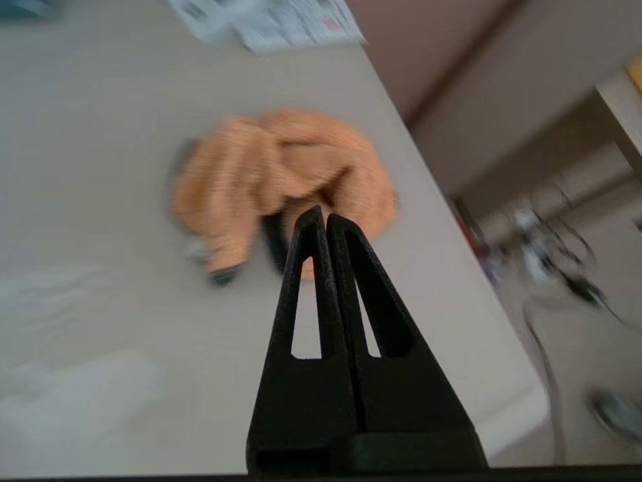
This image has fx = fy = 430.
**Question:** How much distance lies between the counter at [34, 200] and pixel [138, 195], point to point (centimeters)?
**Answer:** 6.6 centimetres

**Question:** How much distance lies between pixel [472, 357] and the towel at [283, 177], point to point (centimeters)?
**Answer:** 20.1 centimetres

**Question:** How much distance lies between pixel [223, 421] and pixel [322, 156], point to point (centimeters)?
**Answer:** 18.0 centimetres

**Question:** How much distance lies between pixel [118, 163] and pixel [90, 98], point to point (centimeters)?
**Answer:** 6.2 centimetres

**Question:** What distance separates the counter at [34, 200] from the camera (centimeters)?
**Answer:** 27.4 centimetres

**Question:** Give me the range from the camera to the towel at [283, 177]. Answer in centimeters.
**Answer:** 27.0 centimetres

